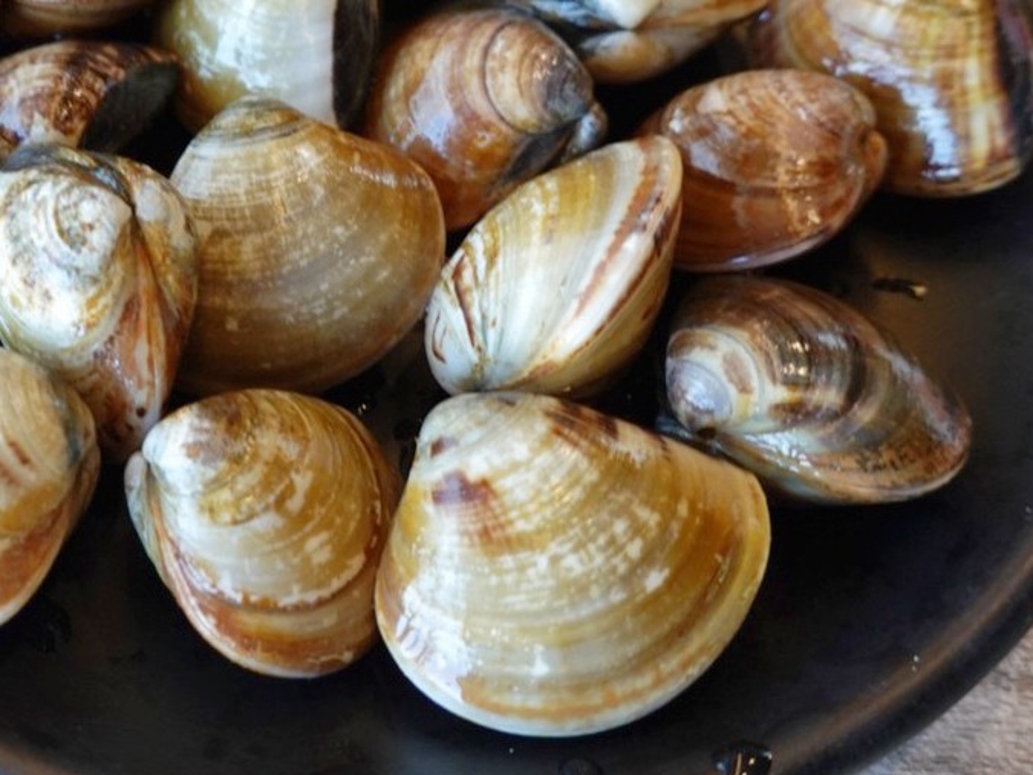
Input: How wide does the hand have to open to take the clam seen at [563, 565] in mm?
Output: 43 mm
